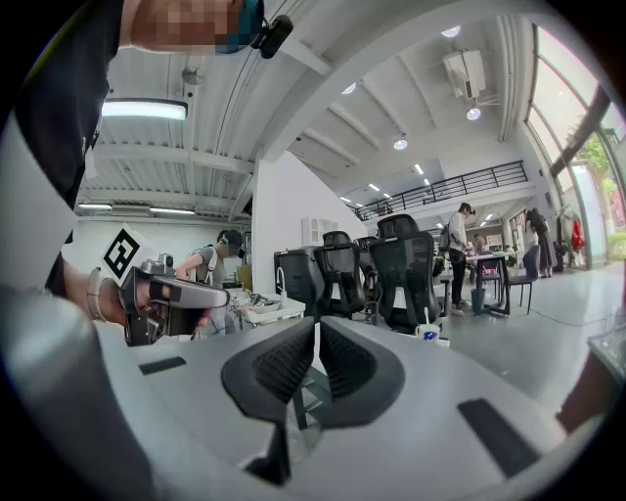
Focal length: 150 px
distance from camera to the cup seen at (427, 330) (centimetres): 45
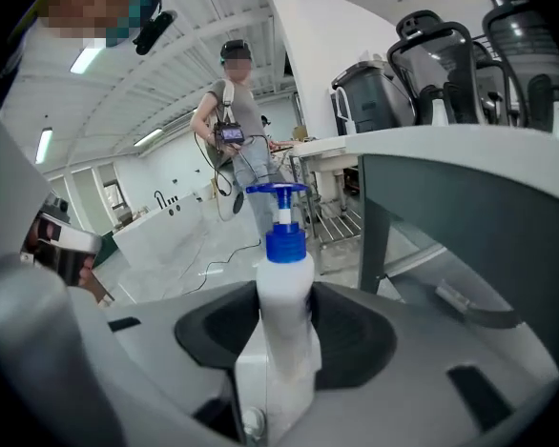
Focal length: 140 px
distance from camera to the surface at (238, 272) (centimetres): 116
